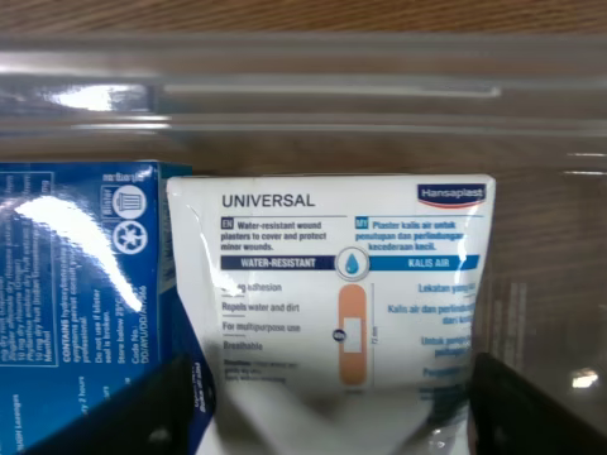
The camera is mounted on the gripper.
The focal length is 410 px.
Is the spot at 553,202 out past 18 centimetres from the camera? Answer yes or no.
no
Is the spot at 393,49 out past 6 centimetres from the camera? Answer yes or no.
yes
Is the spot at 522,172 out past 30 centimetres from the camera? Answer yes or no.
no
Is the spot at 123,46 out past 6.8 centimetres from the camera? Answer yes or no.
yes
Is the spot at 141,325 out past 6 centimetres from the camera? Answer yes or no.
yes
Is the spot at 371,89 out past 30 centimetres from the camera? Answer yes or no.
no
